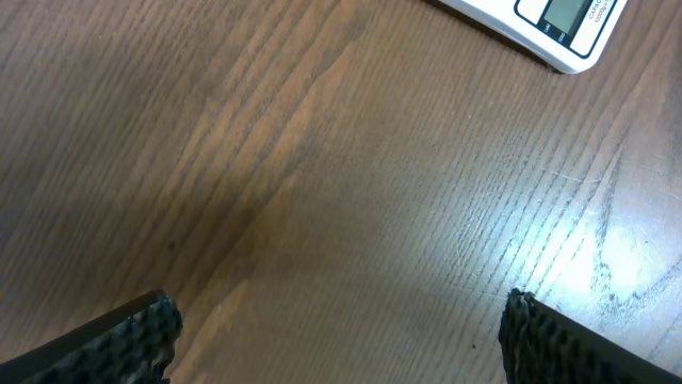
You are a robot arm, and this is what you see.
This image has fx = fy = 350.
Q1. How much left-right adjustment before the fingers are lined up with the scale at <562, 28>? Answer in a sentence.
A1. The horizontal offset in the image from the tool tip to the scale at <562, 28> is 129 mm to the right.

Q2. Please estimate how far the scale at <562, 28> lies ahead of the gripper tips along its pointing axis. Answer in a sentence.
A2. The scale at <562, 28> lies ahead of the gripper tips, along the gripper axis, by 152 mm.

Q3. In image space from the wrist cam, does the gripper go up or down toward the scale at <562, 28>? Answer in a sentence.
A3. In the camera picture, the vertical way to aim at the scale at <562, 28> is up.

